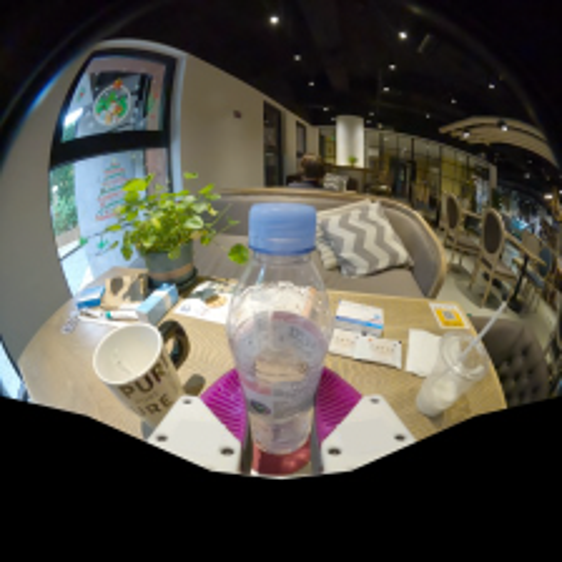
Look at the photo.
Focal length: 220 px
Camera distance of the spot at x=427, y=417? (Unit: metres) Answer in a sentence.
It's about 0.21 m away.
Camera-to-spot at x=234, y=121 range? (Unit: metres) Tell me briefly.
Somewhere near 2.10 m.
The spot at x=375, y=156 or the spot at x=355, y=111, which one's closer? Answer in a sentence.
The spot at x=355, y=111 is the nearer one.
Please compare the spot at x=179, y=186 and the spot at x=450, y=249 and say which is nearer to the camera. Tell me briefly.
The spot at x=179, y=186.
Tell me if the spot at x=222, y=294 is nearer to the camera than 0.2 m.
no
